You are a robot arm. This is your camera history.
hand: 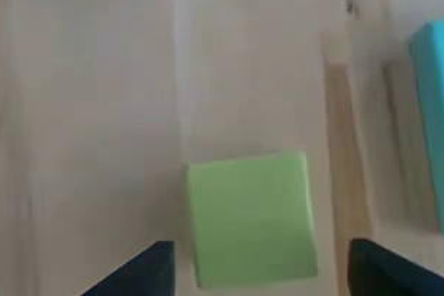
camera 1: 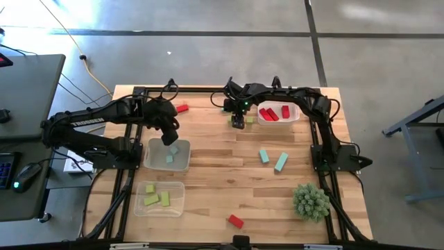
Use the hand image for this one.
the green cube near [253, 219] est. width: 30 mm
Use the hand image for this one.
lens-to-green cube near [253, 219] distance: 114 mm
